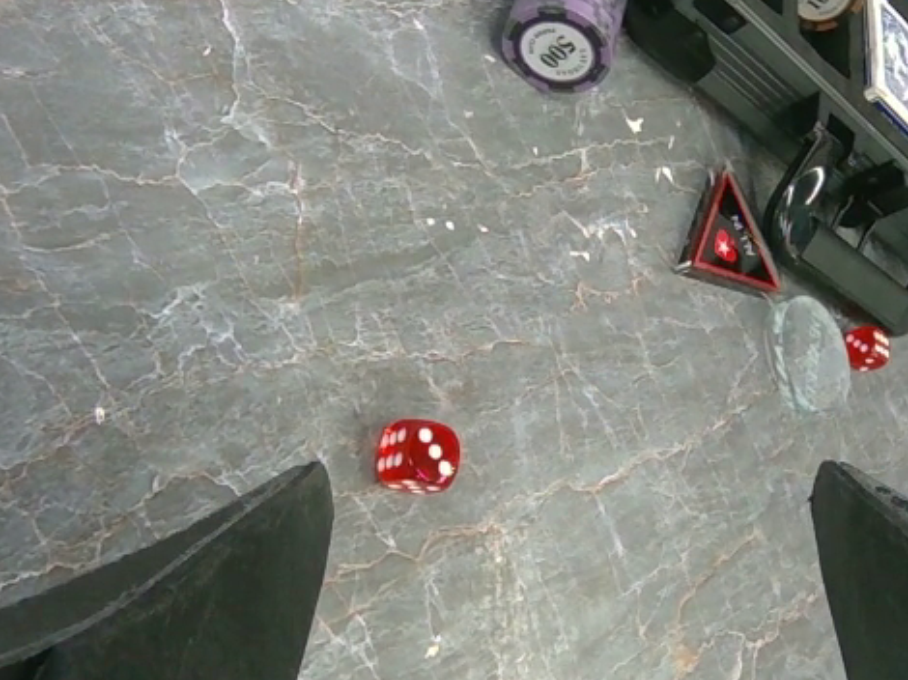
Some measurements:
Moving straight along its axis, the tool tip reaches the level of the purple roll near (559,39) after 19.8 cm.
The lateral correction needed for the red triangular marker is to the right.
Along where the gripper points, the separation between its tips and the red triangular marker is 19.1 cm.
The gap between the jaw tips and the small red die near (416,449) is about 9.1 cm.
